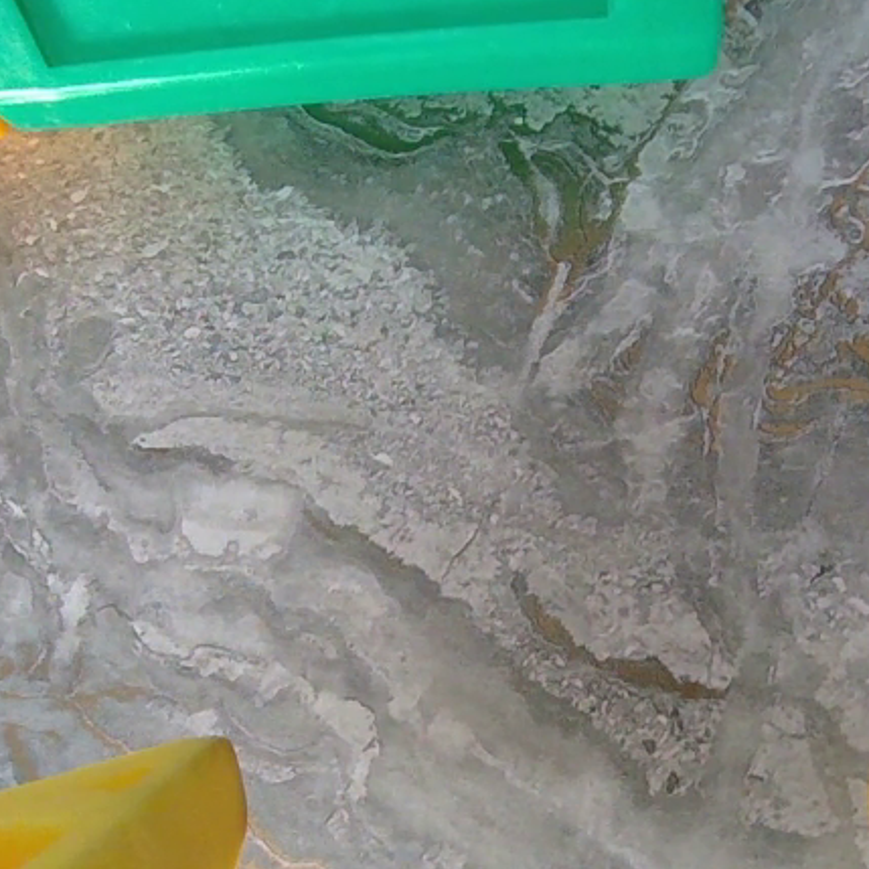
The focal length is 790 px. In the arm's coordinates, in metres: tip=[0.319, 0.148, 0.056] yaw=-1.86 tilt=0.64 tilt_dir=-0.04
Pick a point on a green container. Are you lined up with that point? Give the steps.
Green container: pixel (49, 55)
Where the gripper would land if it went straight down: (602, 725)
Offset right in the image ~ -0.078 m
Offset up in the image ~ 0.107 m
Image right, in the arm's axes = (cos(yaw), sin(yaw)) = (cos(-1.86), sin(-1.86)) = (-0.285, -0.958)
Image up, in the arm's axes = (-sin(yaw), cos(yaw)) = (0.958, -0.285)
Move = offset right * image right + offset up * image up = -0.078 * (-0.285, -0.958) + 0.107 * (0.958, -0.285) = (0.125, 0.044) m
New position = tip + move = (0.319, 0.148) + (0.125, 0.044) = (0.444, 0.192) m
Distance to move = sqrt(0.125**2 + 0.044**2) = 0.133 m
Lined up (within 0.02 m)? 0.133 >= 0.02, so no
